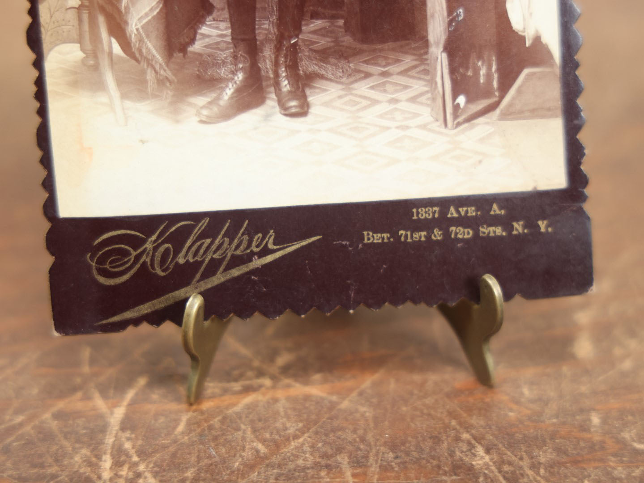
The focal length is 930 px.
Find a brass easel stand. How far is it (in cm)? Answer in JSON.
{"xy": [456, 315], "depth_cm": 19.4}
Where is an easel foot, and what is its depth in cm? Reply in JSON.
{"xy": [478, 326], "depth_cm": 18.5}
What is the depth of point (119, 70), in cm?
17.6
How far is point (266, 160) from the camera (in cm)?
17.7
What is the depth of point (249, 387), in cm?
18.5
